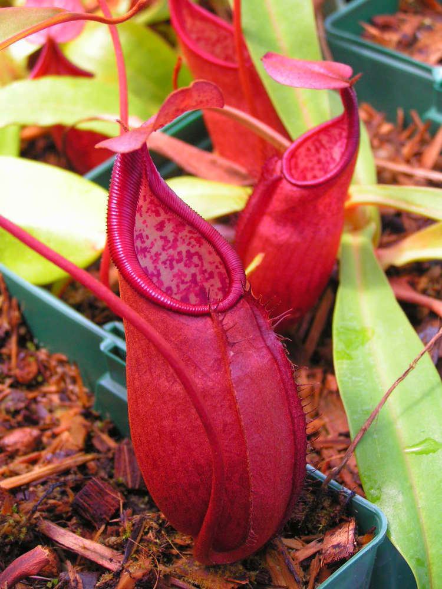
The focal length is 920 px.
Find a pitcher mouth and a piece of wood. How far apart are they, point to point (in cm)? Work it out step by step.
Pitcher mouth: at (187, 218), depth ≈ 25.1 cm
Piece of wood: at (82, 546), depth ≈ 28.0 cm
Gap in the image plane ≈ 10.3 cm
Depth gap = 28.0 − 25.1 = 2.9 cm
Straight-line distance = √(gap in the image plane² + depth gap²) = √(10.3² + 2.9²) = 10.7 cm
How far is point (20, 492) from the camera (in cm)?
30.4
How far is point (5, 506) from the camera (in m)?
0.290
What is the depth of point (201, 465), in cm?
24.3
